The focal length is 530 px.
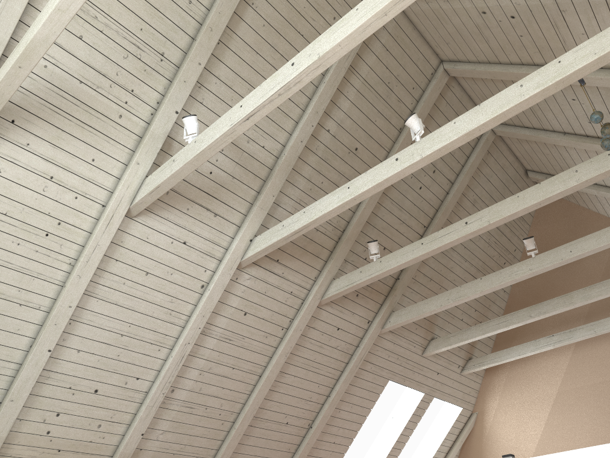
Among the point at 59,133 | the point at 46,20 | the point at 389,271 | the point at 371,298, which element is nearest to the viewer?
the point at 46,20

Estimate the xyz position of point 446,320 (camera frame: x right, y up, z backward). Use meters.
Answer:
(1.01, -0.65, -3.75)

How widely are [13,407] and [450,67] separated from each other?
2.62 m

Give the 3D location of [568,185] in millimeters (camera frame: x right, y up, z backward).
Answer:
(1093, 177, -2244)

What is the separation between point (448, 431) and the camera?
430cm

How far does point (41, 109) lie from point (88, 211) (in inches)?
15.7

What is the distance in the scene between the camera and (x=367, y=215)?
9.61 feet

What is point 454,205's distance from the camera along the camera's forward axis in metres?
3.40

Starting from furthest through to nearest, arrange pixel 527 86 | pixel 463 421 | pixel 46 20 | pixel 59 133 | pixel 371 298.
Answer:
pixel 463 421 → pixel 371 298 → pixel 59 133 → pixel 527 86 → pixel 46 20

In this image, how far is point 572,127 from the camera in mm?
2865

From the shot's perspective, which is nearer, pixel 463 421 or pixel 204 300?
pixel 204 300

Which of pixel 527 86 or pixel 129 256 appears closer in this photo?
pixel 527 86

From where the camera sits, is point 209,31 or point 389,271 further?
point 389,271

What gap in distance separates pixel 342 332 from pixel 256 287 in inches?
29.5

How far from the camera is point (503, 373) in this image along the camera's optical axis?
4.25m

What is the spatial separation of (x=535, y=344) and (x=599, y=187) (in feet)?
3.95

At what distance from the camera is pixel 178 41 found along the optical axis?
2135mm

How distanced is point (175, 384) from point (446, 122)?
2069 mm

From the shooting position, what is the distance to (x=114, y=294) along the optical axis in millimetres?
2266

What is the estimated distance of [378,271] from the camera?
8.96ft

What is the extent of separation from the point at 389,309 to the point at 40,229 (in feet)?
6.73

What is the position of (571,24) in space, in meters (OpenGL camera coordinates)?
(1.02, 0.78, -2.16)

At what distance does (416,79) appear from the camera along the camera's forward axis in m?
2.89
